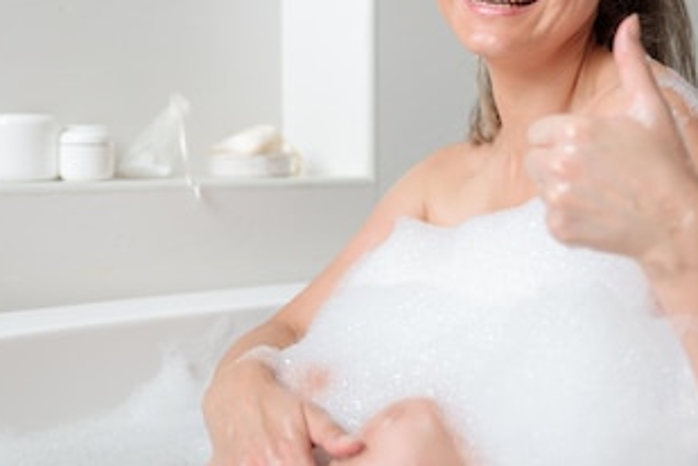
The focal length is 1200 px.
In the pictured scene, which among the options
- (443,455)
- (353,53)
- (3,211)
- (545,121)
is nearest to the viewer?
(545,121)

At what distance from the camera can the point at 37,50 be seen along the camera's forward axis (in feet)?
6.65

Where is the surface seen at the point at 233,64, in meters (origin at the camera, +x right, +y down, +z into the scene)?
(-0.22, -0.32, 2.29)

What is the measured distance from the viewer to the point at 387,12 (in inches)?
84.6

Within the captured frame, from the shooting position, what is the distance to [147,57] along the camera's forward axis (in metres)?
2.17

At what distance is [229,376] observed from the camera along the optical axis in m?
1.16

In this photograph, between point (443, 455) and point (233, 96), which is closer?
point (443, 455)

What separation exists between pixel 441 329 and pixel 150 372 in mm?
483

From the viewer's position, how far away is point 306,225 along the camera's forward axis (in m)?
2.10

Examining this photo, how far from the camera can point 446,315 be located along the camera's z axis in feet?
3.95

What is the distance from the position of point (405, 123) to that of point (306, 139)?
0.21m

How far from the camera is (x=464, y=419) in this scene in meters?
1.06

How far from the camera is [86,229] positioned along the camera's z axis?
185 centimetres

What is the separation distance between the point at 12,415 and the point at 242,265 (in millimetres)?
706

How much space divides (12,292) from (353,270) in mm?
660

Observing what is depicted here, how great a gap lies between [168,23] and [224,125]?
0.22m

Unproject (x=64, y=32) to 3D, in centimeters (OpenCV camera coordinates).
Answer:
(-50, -35, 206)

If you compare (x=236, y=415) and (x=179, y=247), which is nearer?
(x=236, y=415)

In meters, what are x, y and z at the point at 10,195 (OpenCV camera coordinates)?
(-0.50, -0.06, 1.77)

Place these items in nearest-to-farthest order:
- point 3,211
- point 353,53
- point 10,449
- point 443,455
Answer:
1. point 443,455
2. point 10,449
3. point 3,211
4. point 353,53

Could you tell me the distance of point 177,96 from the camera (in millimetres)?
2159

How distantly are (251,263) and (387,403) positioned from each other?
908mm

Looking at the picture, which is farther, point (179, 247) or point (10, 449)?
point (179, 247)
